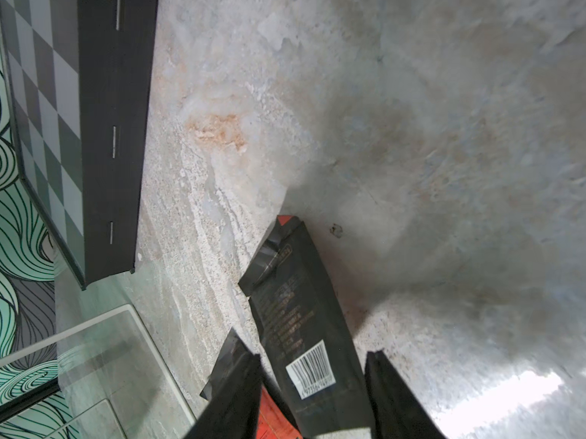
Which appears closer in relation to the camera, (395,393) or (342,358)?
(395,393)

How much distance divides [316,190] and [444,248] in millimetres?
58

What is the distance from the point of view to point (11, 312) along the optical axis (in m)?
0.540

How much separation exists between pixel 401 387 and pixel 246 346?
0.414 feet

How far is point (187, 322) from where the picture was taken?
221 mm

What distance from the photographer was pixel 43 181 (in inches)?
10.00

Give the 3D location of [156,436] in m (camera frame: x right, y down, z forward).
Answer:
(-0.168, 0.251, 0.328)

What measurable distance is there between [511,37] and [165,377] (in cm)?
34.5

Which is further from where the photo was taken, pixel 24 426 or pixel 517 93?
pixel 24 426

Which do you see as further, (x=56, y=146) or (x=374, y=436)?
(x=56, y=146)

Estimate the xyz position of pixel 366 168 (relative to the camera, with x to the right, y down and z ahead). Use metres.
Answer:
(0.031, -0.020, 0.104)

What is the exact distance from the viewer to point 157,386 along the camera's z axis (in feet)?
0.962

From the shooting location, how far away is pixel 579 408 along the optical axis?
7.8 cm

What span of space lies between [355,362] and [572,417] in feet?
0.237

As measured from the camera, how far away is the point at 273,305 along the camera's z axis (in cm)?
12.4

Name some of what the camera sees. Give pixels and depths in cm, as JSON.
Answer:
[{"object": "barcode", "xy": [311, 370], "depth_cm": 10.7}]

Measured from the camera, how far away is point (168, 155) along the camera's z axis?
18.8cm

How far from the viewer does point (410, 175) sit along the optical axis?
0.095 m
